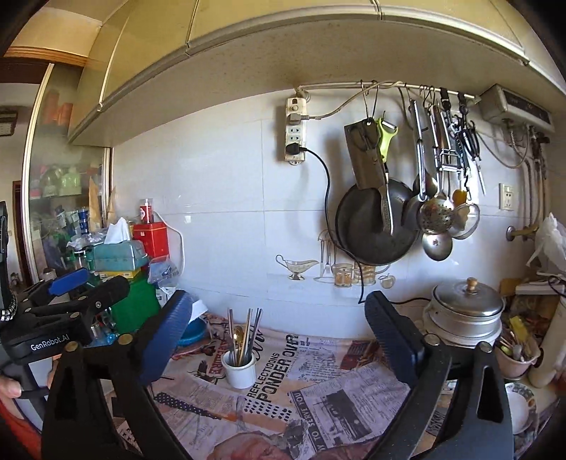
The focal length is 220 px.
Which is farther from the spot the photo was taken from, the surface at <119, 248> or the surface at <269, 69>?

The surface at <119, 248>

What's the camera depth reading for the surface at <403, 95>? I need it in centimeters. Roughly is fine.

Roughly 46 centimetres

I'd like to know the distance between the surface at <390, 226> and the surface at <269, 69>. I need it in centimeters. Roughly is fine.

Roughly 50 centimetres

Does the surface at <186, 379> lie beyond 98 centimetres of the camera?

No

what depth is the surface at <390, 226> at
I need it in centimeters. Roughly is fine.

Roughly 46 centimetres

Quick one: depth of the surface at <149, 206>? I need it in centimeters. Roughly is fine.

Roughly 77 centimetres

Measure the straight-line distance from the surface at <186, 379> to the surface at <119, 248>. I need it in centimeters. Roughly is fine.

Roughly 51 centimetres

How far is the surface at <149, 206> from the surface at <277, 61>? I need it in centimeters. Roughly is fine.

Roughly 70 centimetres

